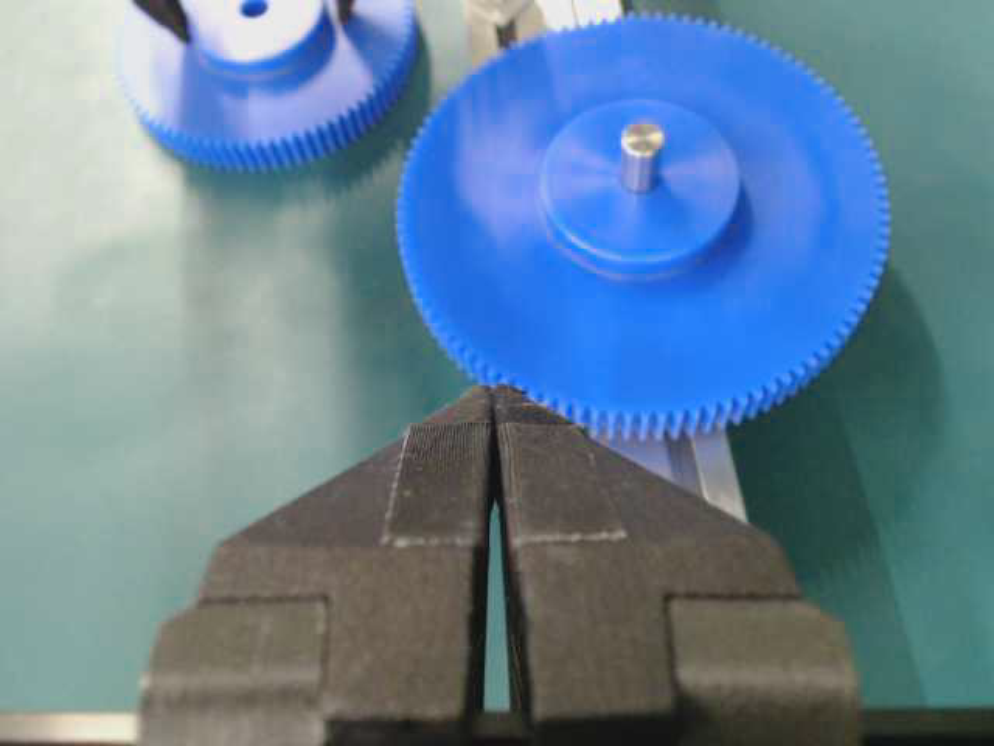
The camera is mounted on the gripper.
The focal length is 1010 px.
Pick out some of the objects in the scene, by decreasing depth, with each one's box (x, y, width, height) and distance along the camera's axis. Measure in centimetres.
1. blue plastic gear: [118, 0, 300, 171]; 38.3 cm
2. blue plastic gear: [398, 17, 492, 421]; 29.0 cm

